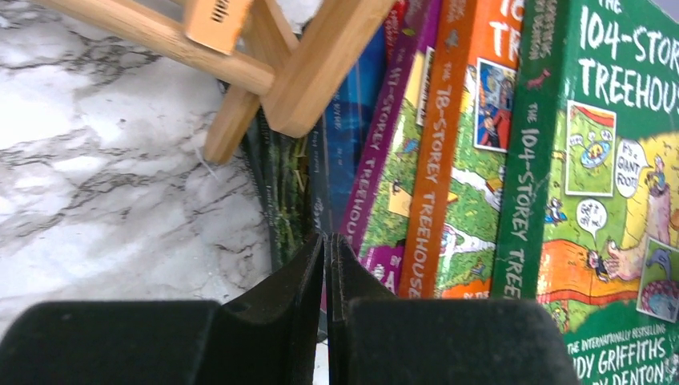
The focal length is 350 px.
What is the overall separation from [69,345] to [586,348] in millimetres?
185

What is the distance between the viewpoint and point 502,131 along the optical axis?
153mm

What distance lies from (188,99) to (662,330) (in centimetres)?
30.4

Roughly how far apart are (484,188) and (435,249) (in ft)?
0.115

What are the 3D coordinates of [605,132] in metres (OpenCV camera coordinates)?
(0.117, -0.028, 0.153)

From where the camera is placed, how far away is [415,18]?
17.3 centimetres

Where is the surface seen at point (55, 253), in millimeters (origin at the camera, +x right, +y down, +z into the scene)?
(-156, 31, 187)

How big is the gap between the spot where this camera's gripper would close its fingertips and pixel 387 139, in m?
0.053

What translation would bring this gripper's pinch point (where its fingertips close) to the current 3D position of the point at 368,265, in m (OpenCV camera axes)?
(0.019, 0.011, 0.001)

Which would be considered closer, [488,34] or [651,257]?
[488,34]

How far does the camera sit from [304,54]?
0.145m

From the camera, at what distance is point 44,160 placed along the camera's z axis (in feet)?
0.603

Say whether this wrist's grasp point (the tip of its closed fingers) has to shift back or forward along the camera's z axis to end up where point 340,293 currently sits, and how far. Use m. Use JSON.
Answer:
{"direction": "back", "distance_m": 0.067}

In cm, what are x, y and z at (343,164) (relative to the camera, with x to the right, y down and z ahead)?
(0.0, -1.8, 19.7)

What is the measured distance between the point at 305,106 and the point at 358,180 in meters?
0.044

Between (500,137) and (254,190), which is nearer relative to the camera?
(500,137)

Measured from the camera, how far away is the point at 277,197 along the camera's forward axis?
23.6 centimetres

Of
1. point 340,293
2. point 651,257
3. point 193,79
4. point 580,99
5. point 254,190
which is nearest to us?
point 340,293

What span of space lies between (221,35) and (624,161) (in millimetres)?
188

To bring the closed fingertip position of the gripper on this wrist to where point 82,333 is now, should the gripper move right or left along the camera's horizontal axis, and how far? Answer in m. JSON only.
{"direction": "left", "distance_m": 0.017}

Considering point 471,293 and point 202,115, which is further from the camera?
point 202,115

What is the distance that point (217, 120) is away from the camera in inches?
8.72

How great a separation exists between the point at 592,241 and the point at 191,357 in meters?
0.171

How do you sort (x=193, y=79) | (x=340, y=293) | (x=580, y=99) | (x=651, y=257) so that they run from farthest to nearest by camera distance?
(x=193, y=79)
(x=651, y=257)
(x=580, y=99)
(x=340, y=293)

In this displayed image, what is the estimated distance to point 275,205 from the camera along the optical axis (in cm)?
23.8

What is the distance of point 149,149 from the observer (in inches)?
8.44

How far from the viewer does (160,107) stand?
21.8 centimetres
